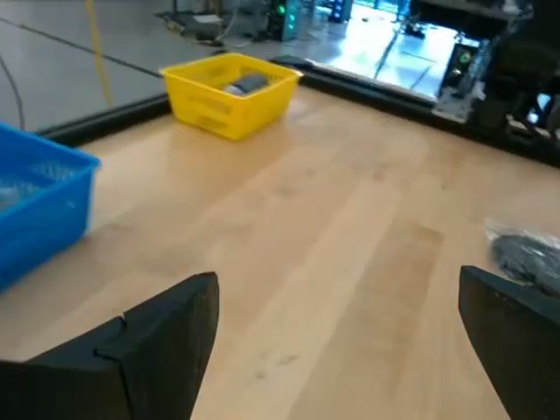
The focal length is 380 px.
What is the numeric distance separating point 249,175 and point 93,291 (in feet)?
0.61

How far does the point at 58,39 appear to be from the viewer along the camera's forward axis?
312.0 cm

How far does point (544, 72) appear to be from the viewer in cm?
47.4

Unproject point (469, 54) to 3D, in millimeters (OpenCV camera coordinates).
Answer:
(318, -261, 615)

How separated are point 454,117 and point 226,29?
3.74m

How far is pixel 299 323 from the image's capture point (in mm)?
243

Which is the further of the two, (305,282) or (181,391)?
(305,282)

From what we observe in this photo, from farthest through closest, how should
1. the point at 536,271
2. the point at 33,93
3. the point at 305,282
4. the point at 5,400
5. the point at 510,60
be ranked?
the point at 33,93
the point at 510,60
the point at 536,271
the point at 305,282
the point at 5,400

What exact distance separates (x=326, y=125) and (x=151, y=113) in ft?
0.74

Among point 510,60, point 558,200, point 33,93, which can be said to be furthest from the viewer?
point 33,93

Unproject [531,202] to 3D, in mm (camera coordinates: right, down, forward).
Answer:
(290, -9, 416)

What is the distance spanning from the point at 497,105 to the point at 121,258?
20.71 inches

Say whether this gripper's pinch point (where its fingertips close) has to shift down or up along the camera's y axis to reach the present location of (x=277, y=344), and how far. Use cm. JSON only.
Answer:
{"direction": "down", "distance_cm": 6.1}

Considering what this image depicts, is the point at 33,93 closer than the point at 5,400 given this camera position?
No

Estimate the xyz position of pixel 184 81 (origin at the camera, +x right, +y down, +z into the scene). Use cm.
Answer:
(-10.5, -14.4, 42.9)

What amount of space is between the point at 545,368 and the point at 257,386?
0.537ft

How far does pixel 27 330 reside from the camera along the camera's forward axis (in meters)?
0.22

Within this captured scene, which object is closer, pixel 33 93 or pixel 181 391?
pixel 181 391

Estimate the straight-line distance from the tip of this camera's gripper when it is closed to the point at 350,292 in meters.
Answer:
0.17

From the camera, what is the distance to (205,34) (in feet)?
12.23

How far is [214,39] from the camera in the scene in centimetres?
374.2

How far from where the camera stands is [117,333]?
0.230 feet

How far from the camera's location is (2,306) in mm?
230

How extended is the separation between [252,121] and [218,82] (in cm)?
12.1

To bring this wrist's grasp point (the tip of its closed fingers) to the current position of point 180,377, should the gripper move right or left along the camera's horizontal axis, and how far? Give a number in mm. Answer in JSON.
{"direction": "left", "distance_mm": 38}

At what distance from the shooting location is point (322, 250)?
305 mm

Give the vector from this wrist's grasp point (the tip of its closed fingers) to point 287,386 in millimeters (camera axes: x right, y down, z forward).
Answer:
(-12, 77, 98)
